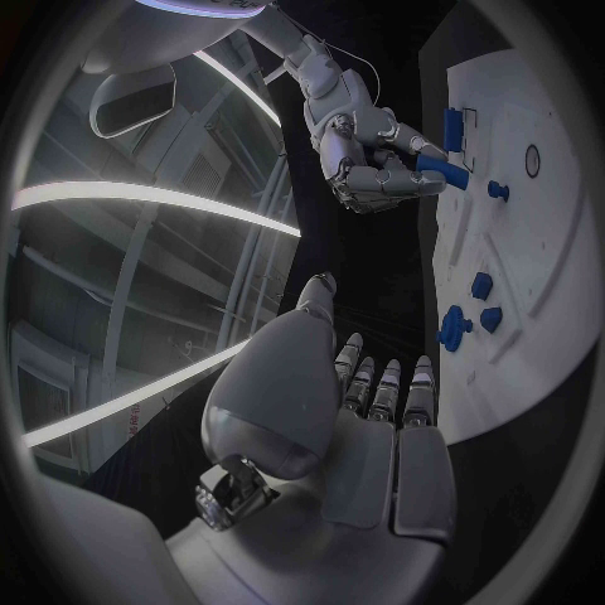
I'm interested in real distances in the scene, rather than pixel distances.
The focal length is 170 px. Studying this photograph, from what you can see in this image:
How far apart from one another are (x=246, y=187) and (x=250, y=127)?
95.4 cm

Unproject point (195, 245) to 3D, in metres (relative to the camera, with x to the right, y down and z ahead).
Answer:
(-1.515, -0.656, 2.040)

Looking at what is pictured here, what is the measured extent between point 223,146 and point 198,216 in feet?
3.615

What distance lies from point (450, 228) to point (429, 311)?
8.59 inches

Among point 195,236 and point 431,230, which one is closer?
point 431,230

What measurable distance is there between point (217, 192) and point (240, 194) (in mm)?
407

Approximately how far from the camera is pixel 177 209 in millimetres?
1732

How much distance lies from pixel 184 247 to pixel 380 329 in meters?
2.414

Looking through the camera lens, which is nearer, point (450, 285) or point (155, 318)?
point (450, 285)

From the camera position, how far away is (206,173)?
6.705 ft

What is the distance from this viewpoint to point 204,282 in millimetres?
2211

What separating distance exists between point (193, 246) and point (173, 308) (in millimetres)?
754

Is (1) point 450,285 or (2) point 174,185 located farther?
(2) point 174,185

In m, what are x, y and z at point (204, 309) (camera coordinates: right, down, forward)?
(-1.521, 0.069, 2.335)

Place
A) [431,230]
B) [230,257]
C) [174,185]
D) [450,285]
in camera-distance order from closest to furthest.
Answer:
[450,285] < [431,230] < [174,185] < [230,257]

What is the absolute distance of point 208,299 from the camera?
235.7 centimetres

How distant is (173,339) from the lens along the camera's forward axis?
6.795 ft

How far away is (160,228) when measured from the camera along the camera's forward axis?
1623 mm

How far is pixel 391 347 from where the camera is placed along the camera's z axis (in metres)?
0.999

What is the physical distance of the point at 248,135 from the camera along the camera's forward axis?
2381 millimetres

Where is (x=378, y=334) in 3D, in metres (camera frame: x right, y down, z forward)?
(0.505, 0.168, 1.081)

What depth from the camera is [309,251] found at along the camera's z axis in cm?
171.8

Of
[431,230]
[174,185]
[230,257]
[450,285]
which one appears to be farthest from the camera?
[230,257]
